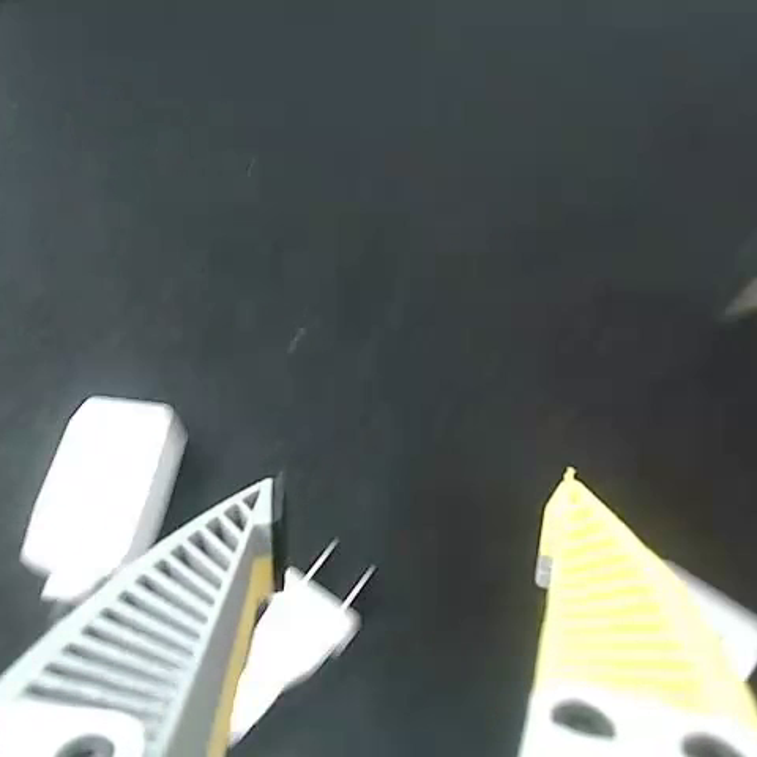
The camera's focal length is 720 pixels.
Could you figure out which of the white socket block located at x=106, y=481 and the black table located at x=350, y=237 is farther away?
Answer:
the black table
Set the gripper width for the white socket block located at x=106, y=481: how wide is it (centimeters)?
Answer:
around 3.6 cm
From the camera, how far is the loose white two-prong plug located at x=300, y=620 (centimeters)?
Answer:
around 19.6 cm
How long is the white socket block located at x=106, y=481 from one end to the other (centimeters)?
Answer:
around 6.0 cm
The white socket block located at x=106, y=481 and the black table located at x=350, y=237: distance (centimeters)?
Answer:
around 12.8 cm
